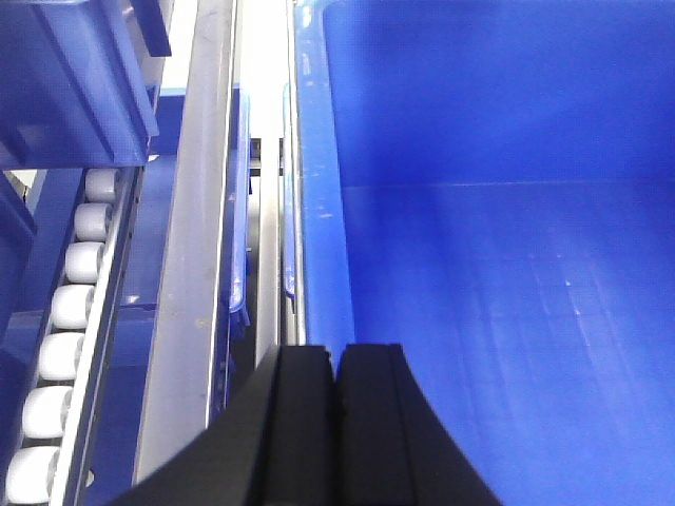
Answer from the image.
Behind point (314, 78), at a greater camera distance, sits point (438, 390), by 7.2 centimetres.
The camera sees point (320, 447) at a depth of 8.5 centimetres.
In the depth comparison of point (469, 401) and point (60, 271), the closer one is point (469, 401).
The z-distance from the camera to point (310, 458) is 8.3 centimetres.
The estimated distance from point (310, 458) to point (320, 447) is 0.3 centimetres.
